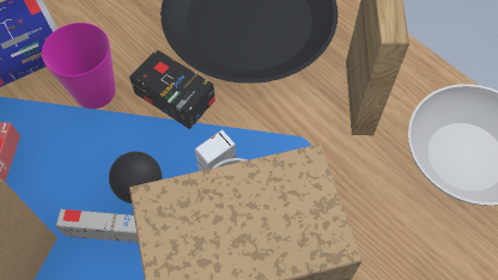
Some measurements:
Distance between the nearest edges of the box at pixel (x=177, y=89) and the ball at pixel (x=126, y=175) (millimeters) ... 48
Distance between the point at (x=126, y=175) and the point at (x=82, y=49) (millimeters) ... 138
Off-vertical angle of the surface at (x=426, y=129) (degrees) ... 47
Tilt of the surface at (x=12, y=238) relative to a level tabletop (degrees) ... 90
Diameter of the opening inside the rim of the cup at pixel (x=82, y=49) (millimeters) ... 54
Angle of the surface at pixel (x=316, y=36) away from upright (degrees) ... 59
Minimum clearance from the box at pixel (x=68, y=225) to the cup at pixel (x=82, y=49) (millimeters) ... 103
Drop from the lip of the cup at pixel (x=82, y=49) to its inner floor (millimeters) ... 59
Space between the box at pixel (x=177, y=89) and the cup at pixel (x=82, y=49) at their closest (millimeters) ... 14
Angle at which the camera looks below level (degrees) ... 61
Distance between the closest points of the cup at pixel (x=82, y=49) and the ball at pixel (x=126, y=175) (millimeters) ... 66
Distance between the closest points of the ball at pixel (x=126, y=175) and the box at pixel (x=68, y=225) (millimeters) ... 12
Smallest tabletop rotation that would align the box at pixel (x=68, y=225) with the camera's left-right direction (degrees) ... 5
